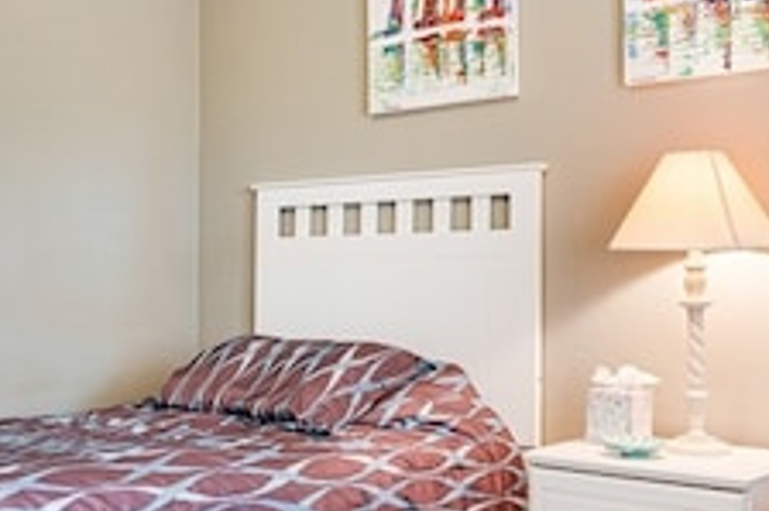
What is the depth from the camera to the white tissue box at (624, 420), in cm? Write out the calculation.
Edges: (586, 416), (654, 416)
True size across the line of sight ≈ 16.0 cm
Apparent size = 654 - 586 = 68 px
Focal length ≈ 1130 px
Distance from the camera = focal length · true size / apparent size = 1130 · 16.0 / 68 = 265.9 cm
